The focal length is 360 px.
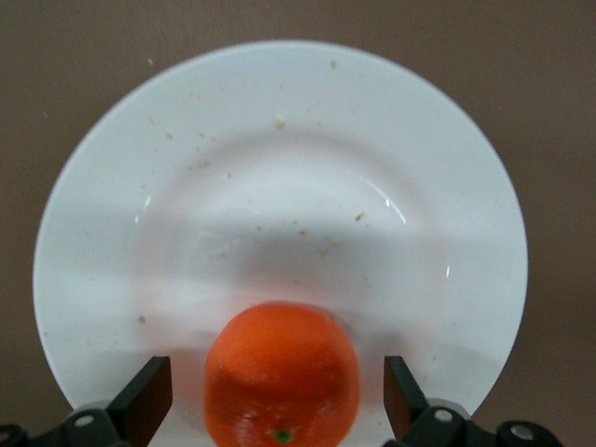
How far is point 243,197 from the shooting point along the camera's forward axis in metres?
0.18

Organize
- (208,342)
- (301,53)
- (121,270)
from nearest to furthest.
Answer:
(301,53) → (121,270) → (208,342)

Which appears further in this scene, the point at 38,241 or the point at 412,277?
the point at 412,277

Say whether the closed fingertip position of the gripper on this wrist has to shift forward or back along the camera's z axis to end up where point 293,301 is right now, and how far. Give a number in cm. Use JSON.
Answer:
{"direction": "forward", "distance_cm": 2.8}

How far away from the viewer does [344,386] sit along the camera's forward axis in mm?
157

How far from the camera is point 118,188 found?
16.0 cm

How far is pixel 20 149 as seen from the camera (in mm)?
168

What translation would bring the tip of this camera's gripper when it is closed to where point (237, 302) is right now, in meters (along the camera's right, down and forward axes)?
(-0.023, -0.023, 0.024)

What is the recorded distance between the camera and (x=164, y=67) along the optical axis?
168 millimetres

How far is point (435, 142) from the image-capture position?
16.7 cm

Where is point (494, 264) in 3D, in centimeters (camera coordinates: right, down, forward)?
(9.9, 1.9, 18.5)

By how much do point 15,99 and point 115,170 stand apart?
2.36 inches

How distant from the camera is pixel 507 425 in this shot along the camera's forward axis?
98mm

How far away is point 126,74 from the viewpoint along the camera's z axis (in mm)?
166

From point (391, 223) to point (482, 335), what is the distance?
79 millimetres

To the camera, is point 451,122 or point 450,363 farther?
point 450,363

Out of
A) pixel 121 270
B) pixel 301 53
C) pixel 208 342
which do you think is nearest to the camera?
pixel 301 53

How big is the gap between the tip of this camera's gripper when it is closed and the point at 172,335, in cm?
6.0

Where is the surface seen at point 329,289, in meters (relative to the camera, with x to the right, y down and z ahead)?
(0.015, 0.033, 0.195)

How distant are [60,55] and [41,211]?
7.4cm

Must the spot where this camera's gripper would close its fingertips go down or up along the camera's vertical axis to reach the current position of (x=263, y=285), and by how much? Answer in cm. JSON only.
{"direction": "up", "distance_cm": 3.2}

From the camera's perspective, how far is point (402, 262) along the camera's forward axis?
0.19 meters

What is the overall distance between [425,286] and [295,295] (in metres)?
0.07

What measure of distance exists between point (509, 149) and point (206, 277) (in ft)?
0.57

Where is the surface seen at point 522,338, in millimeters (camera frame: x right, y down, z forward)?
(134, 67, 216)

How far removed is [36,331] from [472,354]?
0.23 meters
